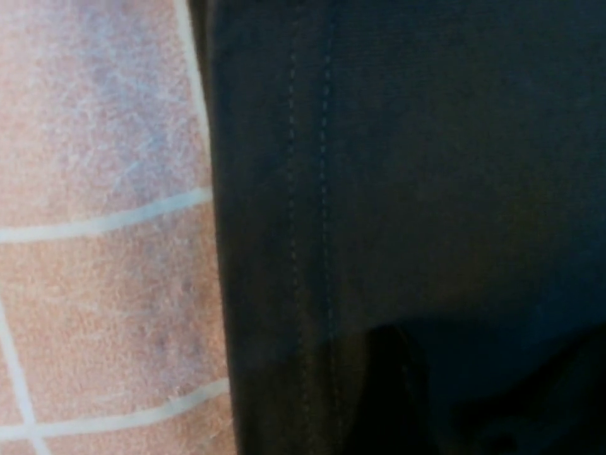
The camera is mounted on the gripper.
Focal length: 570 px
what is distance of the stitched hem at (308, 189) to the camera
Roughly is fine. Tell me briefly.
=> Around 0.10 metres.
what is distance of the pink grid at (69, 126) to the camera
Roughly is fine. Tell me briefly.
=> Around 0.10 metres.
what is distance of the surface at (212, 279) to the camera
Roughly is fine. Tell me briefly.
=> Around 0.11 metres.
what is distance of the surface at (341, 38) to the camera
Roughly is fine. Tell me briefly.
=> Around 0.10 metres.
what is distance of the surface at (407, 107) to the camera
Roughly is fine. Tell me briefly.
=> Around 0.10 metres.
